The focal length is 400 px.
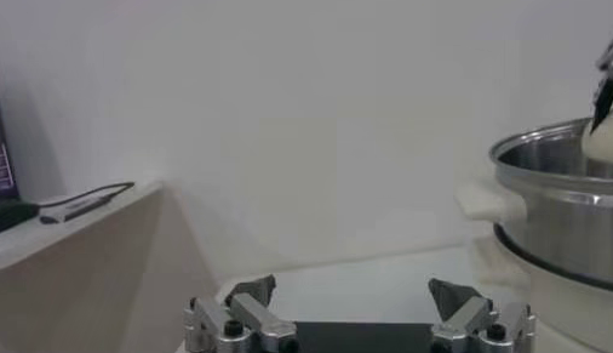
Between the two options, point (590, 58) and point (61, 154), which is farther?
point (61, 154)

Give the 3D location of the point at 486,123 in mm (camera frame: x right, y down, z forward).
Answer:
(296, -88, 635)

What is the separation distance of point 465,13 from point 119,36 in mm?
574

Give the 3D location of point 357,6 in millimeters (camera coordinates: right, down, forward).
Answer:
(83, -269, 633)

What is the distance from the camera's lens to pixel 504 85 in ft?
2.027

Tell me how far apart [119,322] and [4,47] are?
550 mm

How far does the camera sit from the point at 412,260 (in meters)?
0.668

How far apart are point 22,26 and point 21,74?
82 millimetres

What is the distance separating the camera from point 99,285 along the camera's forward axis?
0.822m

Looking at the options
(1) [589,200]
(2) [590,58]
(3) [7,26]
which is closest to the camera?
(1) [589,200]

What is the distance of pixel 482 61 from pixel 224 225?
526 millimetres

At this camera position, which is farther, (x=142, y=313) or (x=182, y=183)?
(x=142, y=313)

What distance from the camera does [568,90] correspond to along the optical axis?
1.970 feet

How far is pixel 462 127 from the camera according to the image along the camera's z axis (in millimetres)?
643

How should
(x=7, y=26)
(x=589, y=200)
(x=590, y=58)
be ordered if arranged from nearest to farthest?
(x=589, y=200) < (x=590, y=58) < (x=7, y=26)

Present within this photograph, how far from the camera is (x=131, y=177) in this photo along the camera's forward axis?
29.81 inches

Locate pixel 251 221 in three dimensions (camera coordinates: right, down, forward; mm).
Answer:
(-99, 82, 739)

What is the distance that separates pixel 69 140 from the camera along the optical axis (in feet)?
2.494

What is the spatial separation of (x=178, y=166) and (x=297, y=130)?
0.228m

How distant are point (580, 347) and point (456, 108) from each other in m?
0.434

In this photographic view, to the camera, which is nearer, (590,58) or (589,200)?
(589,200)

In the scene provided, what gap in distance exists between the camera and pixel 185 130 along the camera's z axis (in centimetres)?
72.2

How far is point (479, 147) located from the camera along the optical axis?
644 mm
